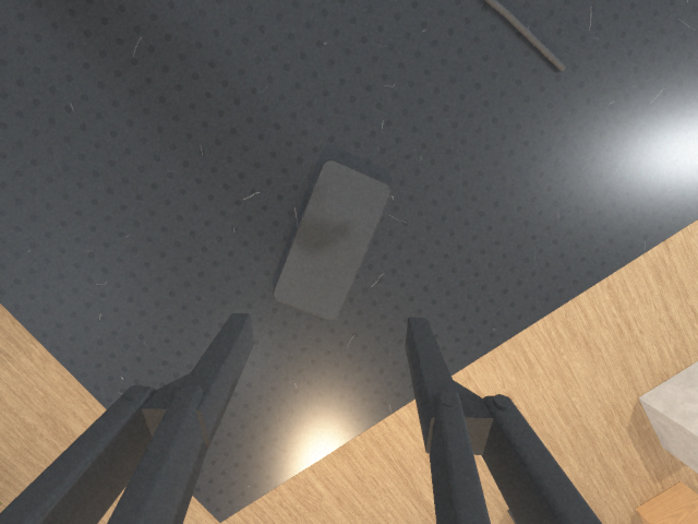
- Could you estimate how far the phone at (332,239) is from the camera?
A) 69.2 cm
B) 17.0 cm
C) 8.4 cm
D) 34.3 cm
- D) 34.3 cm
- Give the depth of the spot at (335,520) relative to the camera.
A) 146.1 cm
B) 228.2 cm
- A) 146.1 cm
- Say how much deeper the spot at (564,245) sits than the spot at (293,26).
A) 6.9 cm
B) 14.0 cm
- A) 6.9 cm
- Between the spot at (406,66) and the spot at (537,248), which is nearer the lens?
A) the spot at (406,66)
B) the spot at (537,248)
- A) the spot at (406,66)
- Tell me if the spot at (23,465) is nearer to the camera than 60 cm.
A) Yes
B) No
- B) No
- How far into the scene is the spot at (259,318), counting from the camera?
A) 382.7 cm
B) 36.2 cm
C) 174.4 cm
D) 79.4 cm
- B) 36.2 cm
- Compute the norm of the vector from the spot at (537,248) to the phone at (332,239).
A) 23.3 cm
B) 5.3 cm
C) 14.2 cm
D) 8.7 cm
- A) 23.3 cm
